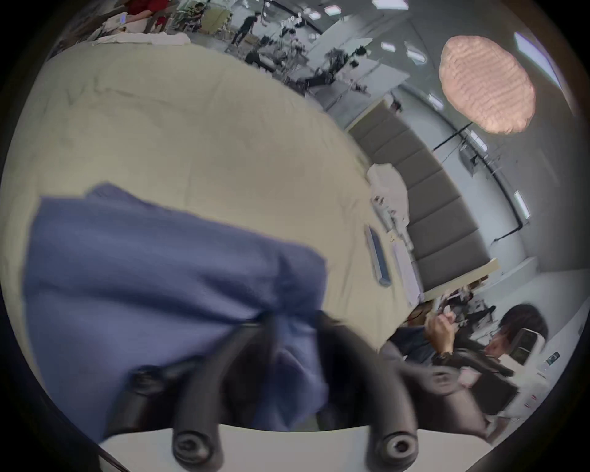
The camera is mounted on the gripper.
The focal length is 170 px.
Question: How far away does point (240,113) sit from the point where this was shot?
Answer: 26.0 cm.

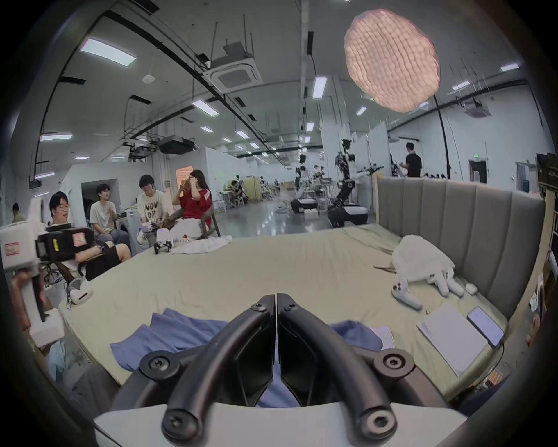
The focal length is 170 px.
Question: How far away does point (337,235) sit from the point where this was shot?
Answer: 102.4 cm.

